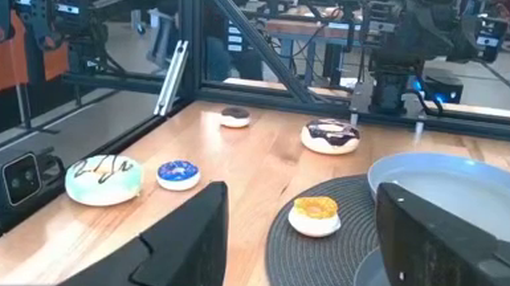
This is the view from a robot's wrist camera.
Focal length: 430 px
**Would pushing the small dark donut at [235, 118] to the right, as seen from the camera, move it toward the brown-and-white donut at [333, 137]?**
yes

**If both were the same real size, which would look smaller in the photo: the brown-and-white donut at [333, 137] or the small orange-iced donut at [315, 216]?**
the brown-and-white donut

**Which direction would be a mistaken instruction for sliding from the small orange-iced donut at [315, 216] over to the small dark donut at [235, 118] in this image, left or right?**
right

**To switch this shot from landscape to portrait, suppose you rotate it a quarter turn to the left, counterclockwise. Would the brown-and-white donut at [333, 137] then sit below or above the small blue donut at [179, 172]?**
above

